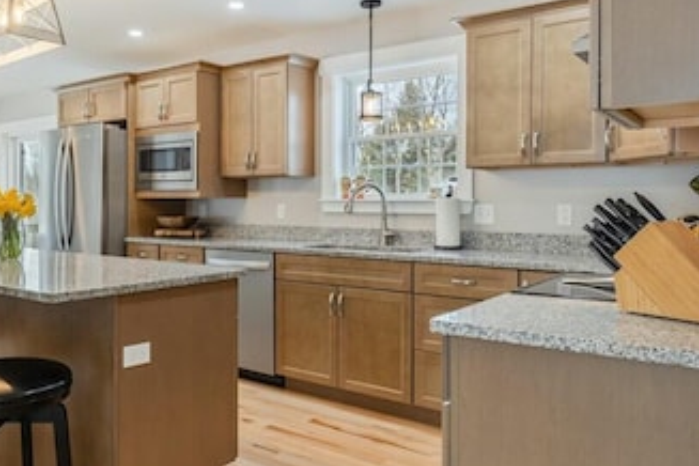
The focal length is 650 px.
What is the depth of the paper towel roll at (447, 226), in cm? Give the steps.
Edge pixels: (447, 196), (447, 250)
Real size ≈ 31.7 cm
Size in pixels = 250 − 196 = 54 px
Distance = focal length × real size ÷ size in pixels = 650 × 31.7 ÷ 54 = 381.6 cm
